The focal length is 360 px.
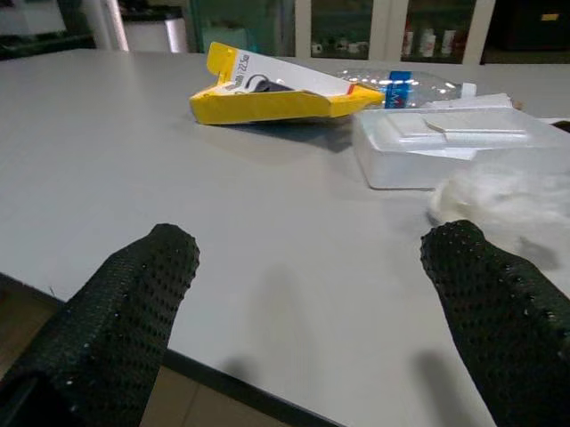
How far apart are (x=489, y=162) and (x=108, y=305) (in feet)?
0.883

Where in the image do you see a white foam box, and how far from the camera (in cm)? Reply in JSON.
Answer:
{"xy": [454, 141], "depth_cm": 27.3}

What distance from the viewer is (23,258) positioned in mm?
215

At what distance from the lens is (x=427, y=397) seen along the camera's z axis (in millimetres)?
135

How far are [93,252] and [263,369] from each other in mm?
135

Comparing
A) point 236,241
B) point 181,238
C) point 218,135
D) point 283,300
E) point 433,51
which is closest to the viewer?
point 181,238

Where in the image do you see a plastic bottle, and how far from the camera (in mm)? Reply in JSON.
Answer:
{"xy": [419, 85], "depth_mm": 390}

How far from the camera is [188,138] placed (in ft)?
1.213

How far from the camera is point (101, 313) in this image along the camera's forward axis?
6.2 centimetres

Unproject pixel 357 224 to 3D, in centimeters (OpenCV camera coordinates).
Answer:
(4.7, 0.9, 23.1)

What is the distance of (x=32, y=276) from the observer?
201 millimetres

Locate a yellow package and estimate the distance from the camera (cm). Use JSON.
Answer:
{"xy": [275, 96], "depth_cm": 33.8}

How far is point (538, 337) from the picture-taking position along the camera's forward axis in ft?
0.198

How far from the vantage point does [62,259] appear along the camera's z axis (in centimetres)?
21.3

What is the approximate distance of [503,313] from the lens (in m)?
0.069

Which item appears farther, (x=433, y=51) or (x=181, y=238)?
(x=433, y=51)

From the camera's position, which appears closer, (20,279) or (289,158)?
(20,279)

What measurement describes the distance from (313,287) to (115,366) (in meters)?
0.131

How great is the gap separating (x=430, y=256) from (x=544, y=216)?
11.3cm

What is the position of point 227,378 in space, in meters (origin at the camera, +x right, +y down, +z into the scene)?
(-0.024, 0.069, 0.147)
